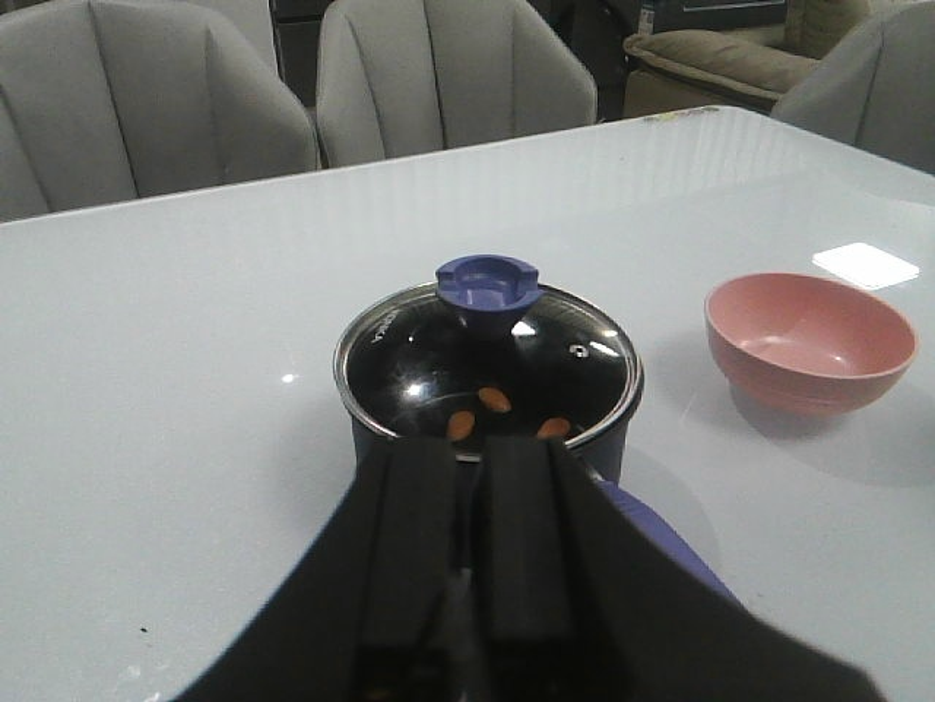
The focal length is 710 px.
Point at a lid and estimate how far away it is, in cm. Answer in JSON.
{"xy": [446, 332], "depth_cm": 41.1}
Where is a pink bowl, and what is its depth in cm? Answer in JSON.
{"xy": [810, 344], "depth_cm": 54.3}
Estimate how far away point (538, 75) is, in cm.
122.3
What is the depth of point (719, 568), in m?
0.394
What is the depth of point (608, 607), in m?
0.072
